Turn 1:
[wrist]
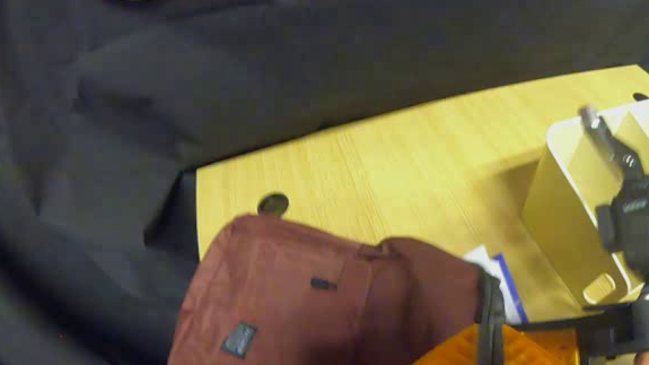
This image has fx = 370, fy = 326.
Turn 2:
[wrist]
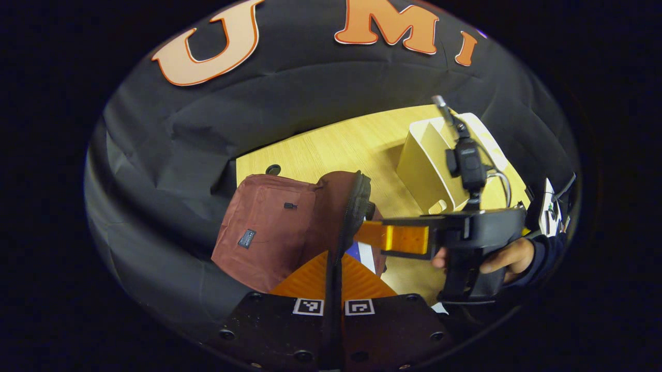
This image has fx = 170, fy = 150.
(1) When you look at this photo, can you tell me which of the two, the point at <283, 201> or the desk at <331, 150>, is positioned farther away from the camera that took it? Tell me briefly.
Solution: The desk at <331, 150>, by depth.
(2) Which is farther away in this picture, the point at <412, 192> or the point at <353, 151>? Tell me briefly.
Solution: The point at <353, 151>, by depth.
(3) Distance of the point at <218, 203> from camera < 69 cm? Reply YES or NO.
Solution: YES
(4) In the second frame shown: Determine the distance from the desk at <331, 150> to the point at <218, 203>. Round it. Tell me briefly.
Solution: ~43 cm
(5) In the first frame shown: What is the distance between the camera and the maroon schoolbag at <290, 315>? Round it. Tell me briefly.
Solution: 35 cm, roughly.
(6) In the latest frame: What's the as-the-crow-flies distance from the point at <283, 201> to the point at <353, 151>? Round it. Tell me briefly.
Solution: I get 31 cm.
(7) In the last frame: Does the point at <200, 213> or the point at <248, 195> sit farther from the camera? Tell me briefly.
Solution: The farther one is the point at <200, 213>.
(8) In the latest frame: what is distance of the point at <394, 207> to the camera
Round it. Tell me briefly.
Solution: I'd say 43 cm.
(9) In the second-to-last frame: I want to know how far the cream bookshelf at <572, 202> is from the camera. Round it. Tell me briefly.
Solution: It's 32 cm away.
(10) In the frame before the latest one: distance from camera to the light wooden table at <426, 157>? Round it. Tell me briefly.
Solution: 58 cm or so.
